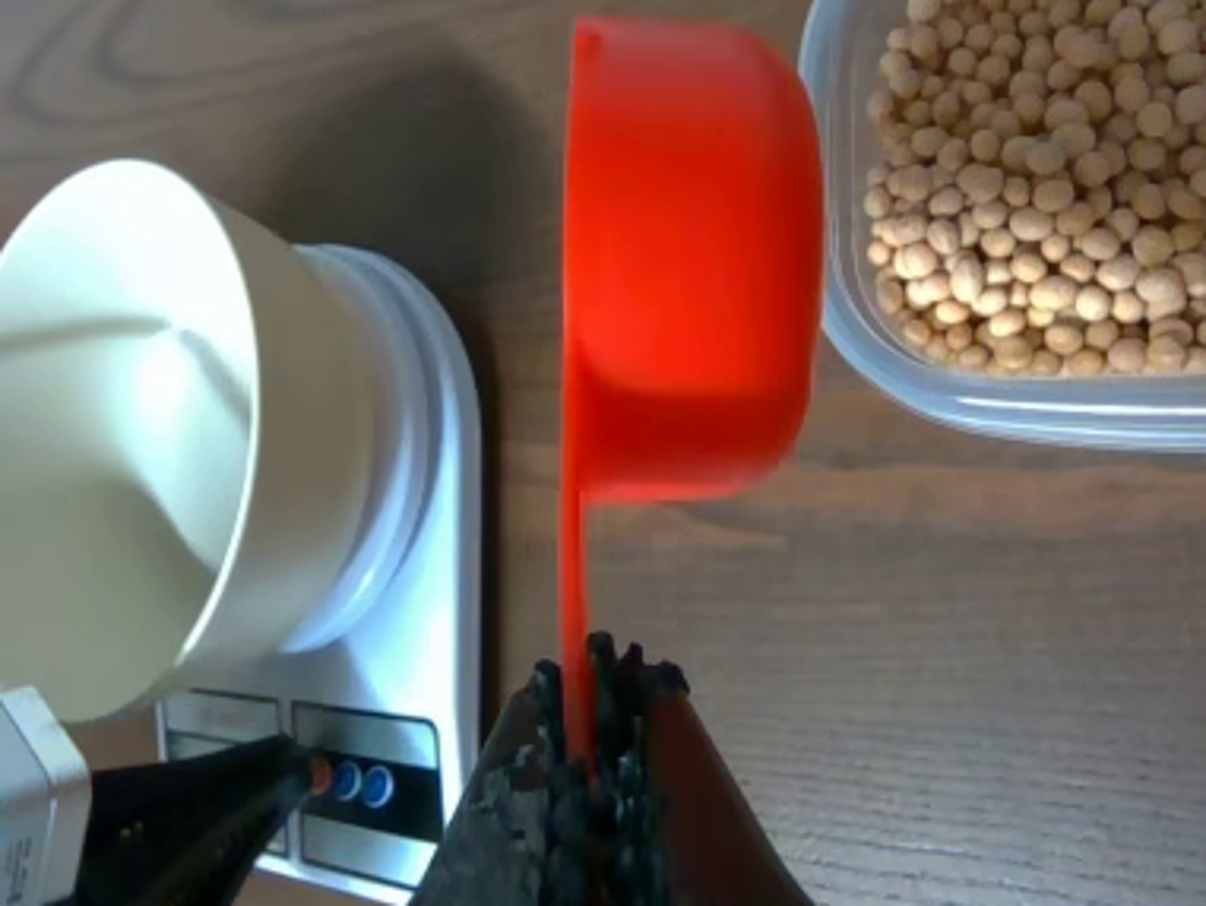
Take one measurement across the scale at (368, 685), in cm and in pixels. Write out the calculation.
Actual size ≈ 20.3 cm
Opposite edges: (274, 869), (445, 315)
Size in pixels = √((445 − 274)² + (869 − 315)²) = 580 px
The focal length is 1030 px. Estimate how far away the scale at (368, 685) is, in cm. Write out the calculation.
Distance from the camera = focal length × actual size ÷ size in pixels = 1030 × 20.3 ÷ 580 = 36.0 cm
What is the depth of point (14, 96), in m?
0.568
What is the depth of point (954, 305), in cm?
20.6
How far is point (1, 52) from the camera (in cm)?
58.1
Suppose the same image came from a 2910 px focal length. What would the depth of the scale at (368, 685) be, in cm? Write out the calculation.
Distance from the camera = focal length × actual size ÷ size in pixels = 2910 × 20.3 ÷ 580 = 101.8 cm
